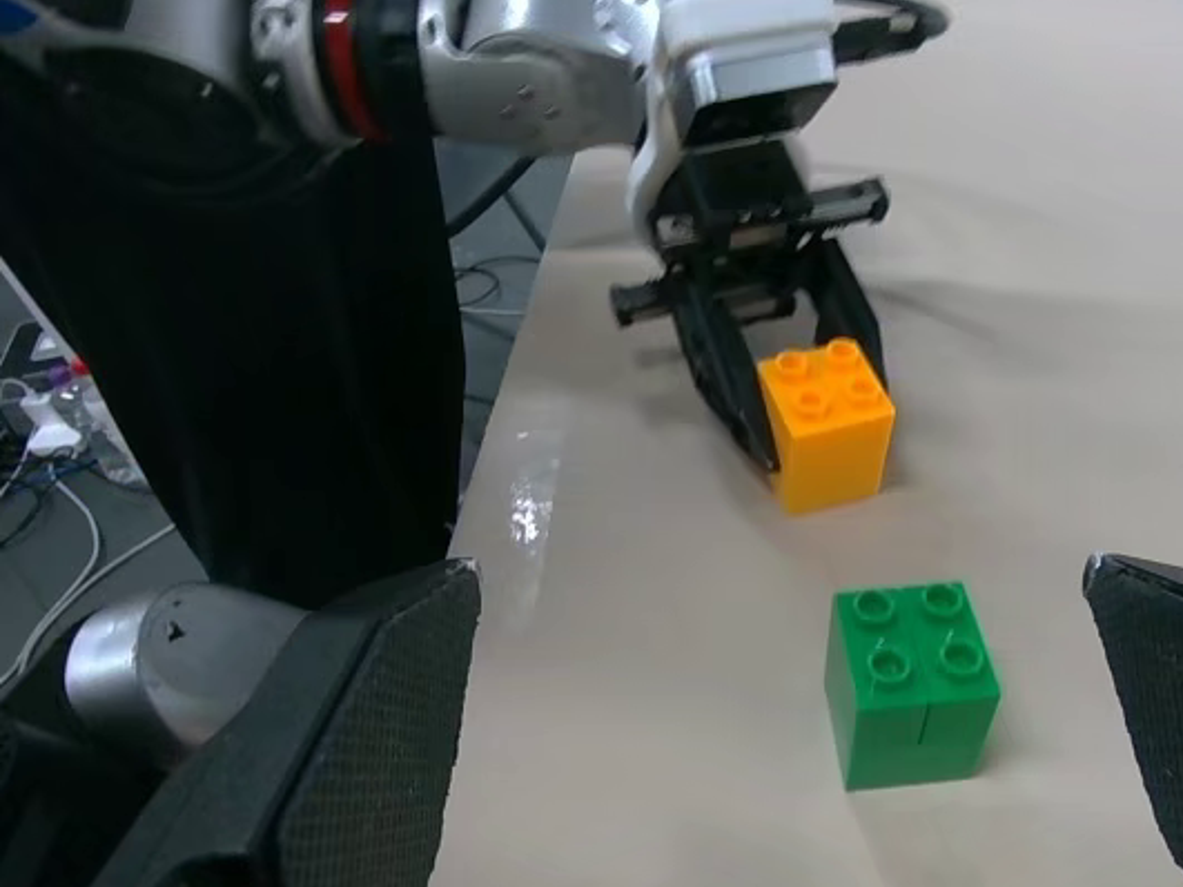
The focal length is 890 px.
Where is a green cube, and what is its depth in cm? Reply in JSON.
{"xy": [914, 689], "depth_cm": 17.9}
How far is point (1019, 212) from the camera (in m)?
0.370
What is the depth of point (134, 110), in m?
0.283
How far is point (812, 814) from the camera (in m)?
0.198
